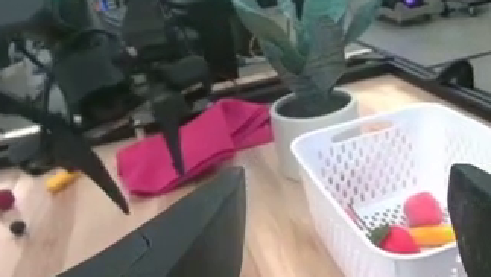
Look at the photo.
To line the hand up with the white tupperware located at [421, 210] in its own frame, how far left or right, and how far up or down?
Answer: right by 9.0 cm, down by 17.8 cm
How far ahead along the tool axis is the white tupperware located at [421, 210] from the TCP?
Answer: about 25.9 cm
